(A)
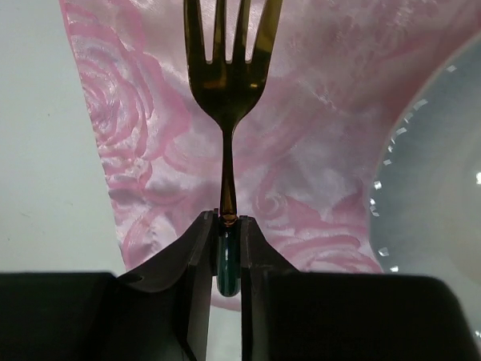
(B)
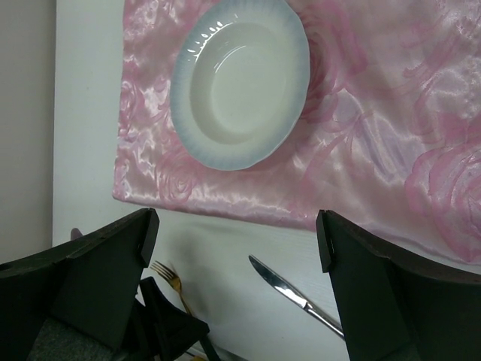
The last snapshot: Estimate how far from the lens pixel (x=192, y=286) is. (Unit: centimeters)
43.8 centimetres
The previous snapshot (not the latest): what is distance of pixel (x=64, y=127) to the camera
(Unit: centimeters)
22.3 centimetres
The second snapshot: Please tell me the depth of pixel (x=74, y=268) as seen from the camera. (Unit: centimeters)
8.4 centimetres
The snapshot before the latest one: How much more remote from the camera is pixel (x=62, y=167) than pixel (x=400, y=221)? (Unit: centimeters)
8.7 centimetres
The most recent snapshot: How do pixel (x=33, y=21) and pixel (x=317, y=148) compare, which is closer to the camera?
pixel (x=317, y=148)
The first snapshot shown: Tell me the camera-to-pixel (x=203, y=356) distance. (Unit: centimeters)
11.1 centimetres
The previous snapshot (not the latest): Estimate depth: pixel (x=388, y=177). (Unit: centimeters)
14.4 centimetres
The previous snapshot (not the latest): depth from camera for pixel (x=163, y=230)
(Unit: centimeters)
24.8 centimetres
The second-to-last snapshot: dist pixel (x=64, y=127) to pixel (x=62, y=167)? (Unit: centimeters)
3.8 centimetres
